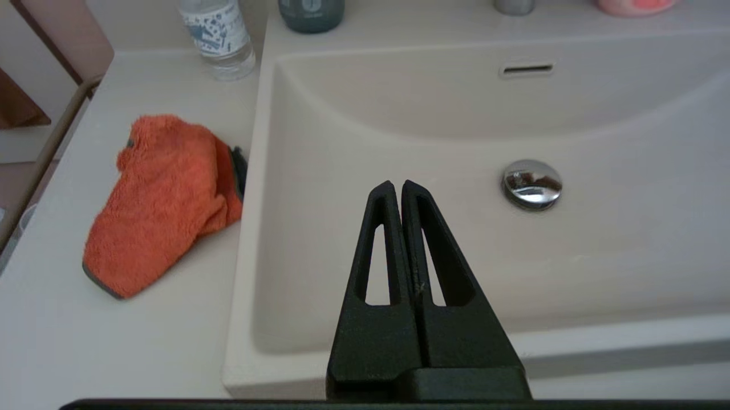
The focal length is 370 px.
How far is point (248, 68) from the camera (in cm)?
47.3
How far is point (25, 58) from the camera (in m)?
0.515
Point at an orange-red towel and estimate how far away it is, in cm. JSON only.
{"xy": [162, 199], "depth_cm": 31.0}
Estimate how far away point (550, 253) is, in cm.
38.9
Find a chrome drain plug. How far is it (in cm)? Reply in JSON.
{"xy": [531, 183], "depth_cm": 43.9}
